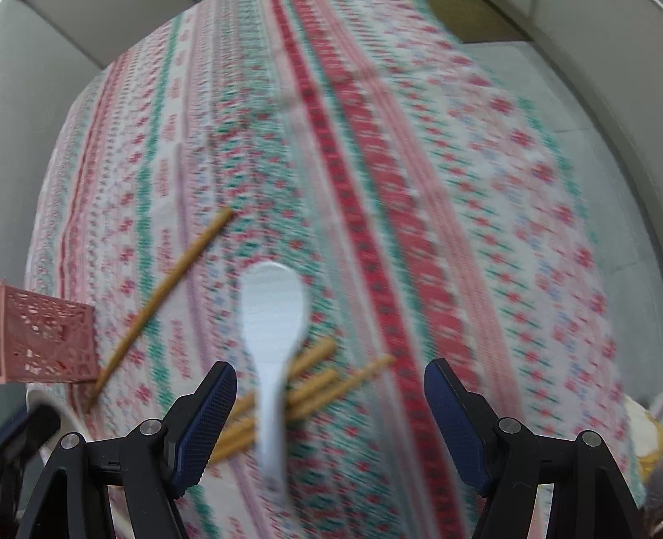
Question: Say the depth of the point at (535, 430). (in cm) Digits only.
Answer: 12.8

Question: In terms of distance from the camera, by what margin does the point at (121, 80) exceed the point at (243, 41), in cm? Digits only.
Answer: 7.2

Question: Say which is nearer to the lens: the point at (407, 348) or the point at (282, 271).
Answer: point at (407, 348)

Question: The point at (198, 440) and the point at (122, 240): which one is nearer to the camera?
Answer: point at (198, 440)

Question: Measure the point at (121, 80) to the point at (243, 41), straight line. (in cm) Digits only.
Answer: 25.4

Question: Calculate the distance from the point at (407, 348) to the point at (198, 440). (in cm) Digits only.
Answer: 12.0

